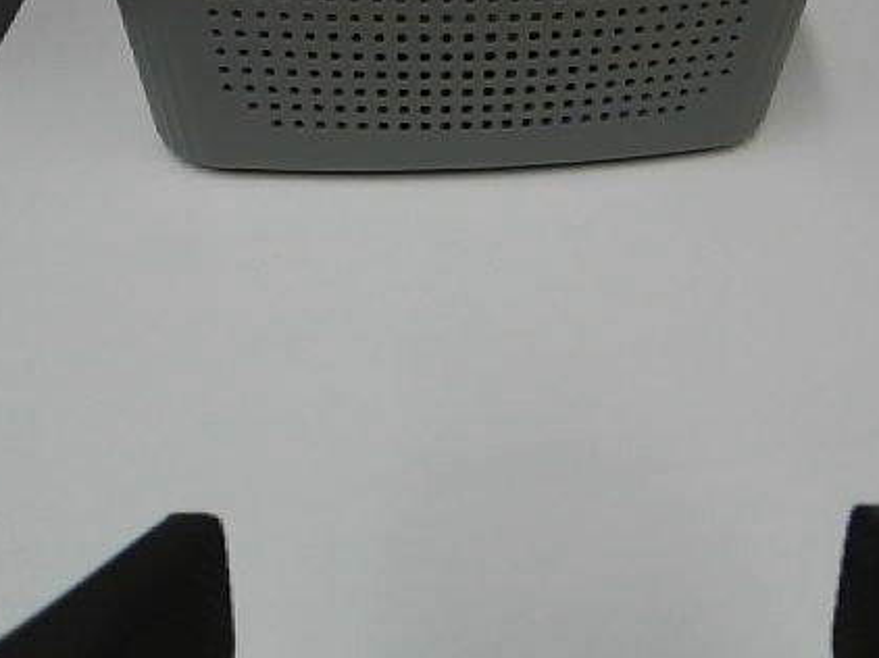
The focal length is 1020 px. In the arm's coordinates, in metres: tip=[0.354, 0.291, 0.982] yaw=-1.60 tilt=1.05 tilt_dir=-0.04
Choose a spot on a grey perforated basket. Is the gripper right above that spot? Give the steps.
Grey perforated basket: pixel (463, 46)
Where the gripper would land: below the picture
Gap right in the picture ~ -0.022 m
Gap up in the picture ~ 0.348 m
Picture right, in the arm's axes = (cos(yaw), sin(yaw)) = (cos(-1.60), sin(-1.60)) = (-0.029, -1.000)
Picture up, in the arm's axes = (-sin(yaw), cos(yaw)) = (1.000, -0.029)
Move = gap right * picture right + gap up * picture up = -0.022 * (-0.029, -1.000) + 0.348 * (1.000, -0.029) = (0.349, 0.012) m
Target = tip + move = (0.354, 0.291) + (0.349, 0.012) = (0.703, 0.303) m
Distance to move = sqrt(0.349**2 + 0.012**2) = 0.349 m
Lined up (within 0.02 m)? 0.349 >= 0.02, so no
